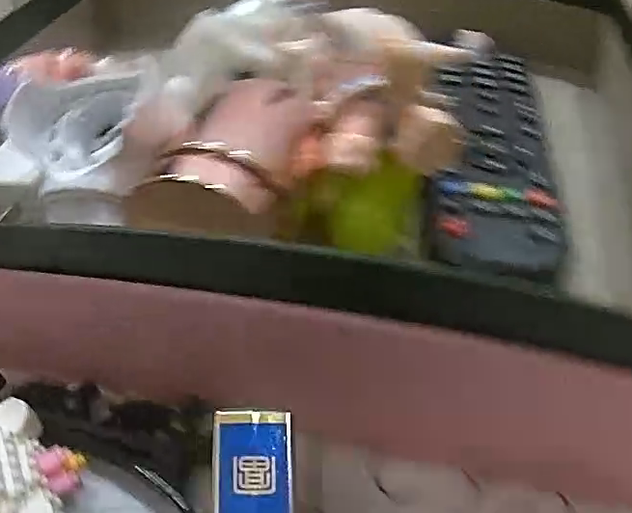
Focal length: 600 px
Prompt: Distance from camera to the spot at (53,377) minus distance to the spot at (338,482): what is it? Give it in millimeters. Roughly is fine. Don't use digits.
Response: twenty-four millimetres

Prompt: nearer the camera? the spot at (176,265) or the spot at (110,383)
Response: the spot at (176,265)

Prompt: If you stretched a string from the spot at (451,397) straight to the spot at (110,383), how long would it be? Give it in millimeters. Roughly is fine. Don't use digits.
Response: eighty-seven millimetres

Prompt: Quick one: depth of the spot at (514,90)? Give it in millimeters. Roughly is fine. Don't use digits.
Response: two hundred twenty-two millimetres

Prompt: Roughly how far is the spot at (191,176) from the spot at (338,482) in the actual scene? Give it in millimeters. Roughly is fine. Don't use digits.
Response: eighty-one millimetres

